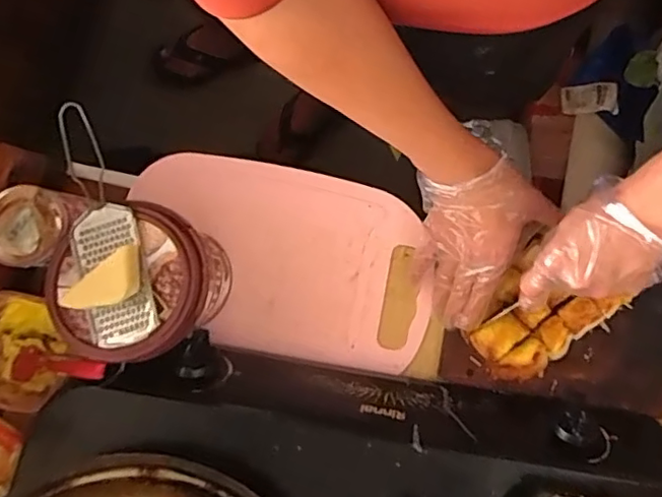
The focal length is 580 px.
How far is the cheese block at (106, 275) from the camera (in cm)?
46.9
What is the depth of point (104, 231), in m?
0.490
